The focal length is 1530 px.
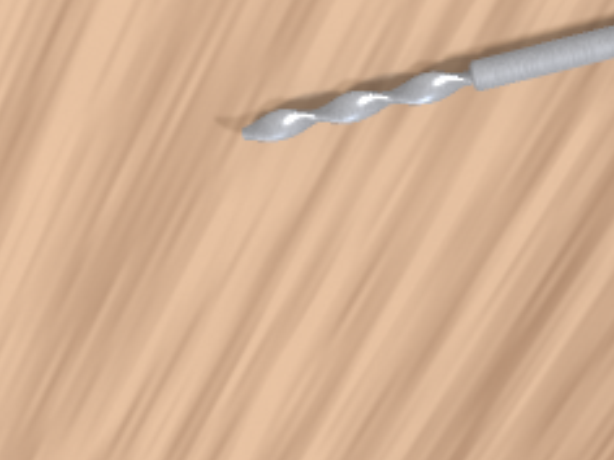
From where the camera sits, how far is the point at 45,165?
0.741 ft

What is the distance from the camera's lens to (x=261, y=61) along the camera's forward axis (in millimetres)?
215

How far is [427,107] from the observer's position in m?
0.215

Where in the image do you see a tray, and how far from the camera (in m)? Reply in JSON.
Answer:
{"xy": [451, 297], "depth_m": 0.228}

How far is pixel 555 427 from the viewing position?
235mm
